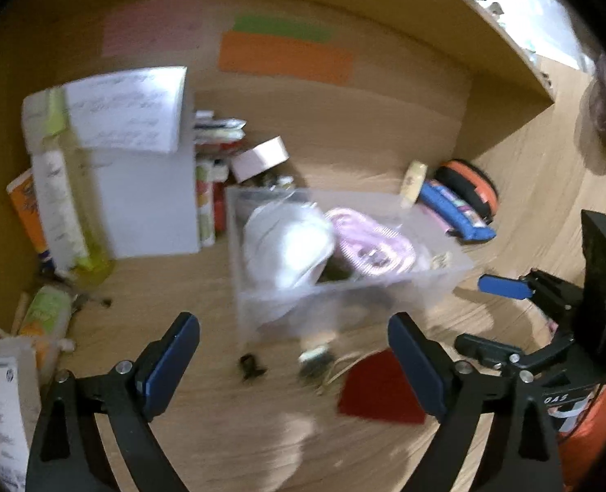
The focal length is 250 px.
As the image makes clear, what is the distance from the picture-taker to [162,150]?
6.59 inches

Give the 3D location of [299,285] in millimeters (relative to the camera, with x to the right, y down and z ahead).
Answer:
(-3, 27, 174)

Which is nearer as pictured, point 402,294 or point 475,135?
point 402,294

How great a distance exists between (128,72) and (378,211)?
1.147 feet

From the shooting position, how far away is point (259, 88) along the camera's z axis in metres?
0.31

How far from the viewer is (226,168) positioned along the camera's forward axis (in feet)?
0.90

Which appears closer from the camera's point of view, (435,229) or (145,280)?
(145,280)

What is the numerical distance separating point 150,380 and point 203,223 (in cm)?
24.8

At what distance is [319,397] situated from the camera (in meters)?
0.18

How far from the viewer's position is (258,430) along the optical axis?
0.15 meters

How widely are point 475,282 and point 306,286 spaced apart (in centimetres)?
32.1

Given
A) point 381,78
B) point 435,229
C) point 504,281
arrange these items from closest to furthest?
1. point 504,281
2. point 435,229
3. point 381,78

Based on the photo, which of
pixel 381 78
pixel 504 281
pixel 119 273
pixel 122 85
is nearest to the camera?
pixel 122 85

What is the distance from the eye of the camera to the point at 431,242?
0.30m

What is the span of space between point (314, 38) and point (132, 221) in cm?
35.7

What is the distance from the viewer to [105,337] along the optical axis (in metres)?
0.17

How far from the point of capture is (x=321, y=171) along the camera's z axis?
43.0 cm

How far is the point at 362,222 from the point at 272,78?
246 millimetres

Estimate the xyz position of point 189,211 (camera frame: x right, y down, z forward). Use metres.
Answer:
(-0.127, -0.039, 0.259)

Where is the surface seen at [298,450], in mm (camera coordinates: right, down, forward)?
(-2, 151, 139)

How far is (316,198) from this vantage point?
313 mm

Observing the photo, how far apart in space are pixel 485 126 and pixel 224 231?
0.56 metres

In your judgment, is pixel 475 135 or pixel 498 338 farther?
pixel 475 135
